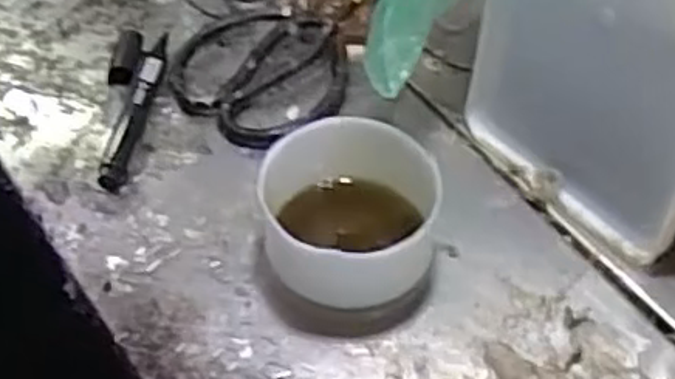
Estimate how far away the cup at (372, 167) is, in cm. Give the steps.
Edge pixels: (349, 116), (349, 313)
Real span ≈ 10.3 cm
Apparent span = 313 - 116 = 197 px
Focal length ≈ 970 px
Distance = focal length × real span / apparent span = 970 × 10.3 / 197 = 50.7 cm
